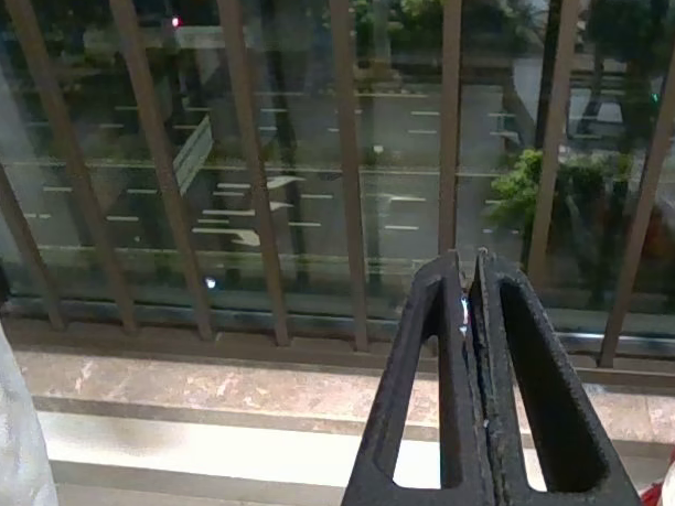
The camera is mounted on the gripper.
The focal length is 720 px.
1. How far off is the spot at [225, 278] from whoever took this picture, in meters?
Approx. 1.125 meters
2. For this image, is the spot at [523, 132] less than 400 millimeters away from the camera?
No
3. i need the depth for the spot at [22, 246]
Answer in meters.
Approx. 1.168 meters
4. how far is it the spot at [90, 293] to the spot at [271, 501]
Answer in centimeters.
Approx. 48.6 centimeters
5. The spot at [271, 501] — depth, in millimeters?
Approx. 1301 millimeters
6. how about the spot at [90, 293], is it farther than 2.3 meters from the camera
No
